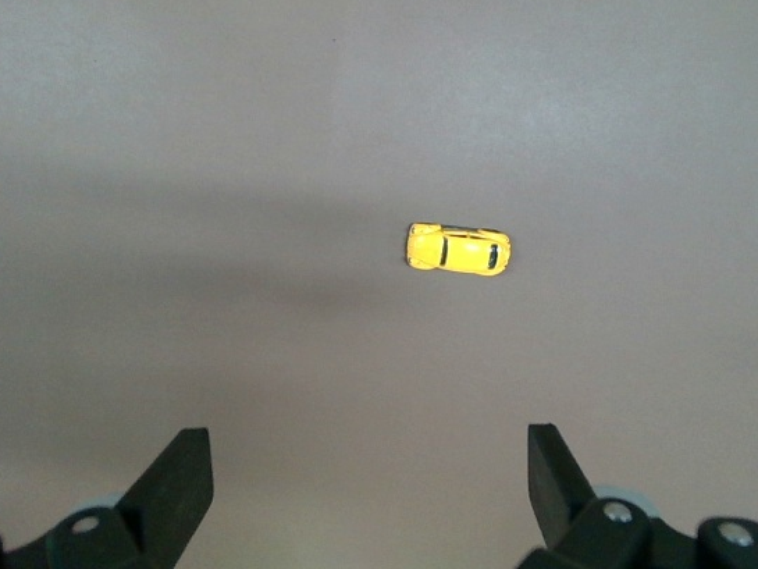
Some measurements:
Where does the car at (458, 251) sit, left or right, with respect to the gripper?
right
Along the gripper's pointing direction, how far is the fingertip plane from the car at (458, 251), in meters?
0.362
